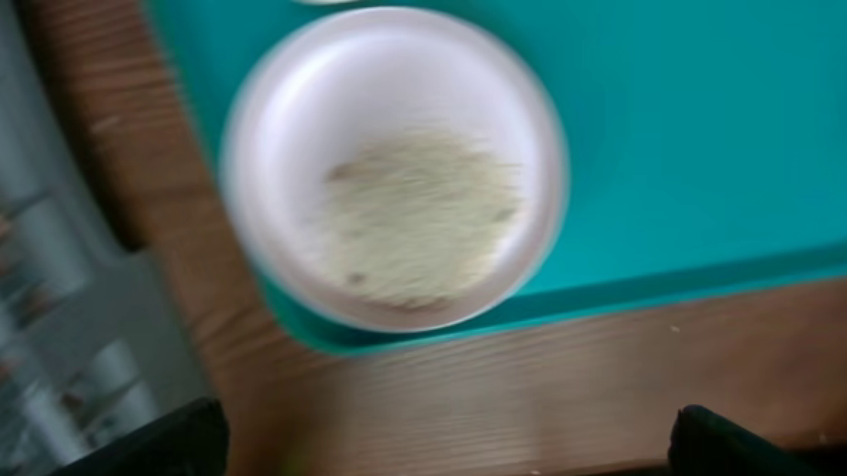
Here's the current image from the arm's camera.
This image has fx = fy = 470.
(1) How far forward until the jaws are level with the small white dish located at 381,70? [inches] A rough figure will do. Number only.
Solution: 7
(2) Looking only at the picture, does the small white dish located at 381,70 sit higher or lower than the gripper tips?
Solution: higher
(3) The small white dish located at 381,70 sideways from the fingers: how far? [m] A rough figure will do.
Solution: 0.04 left
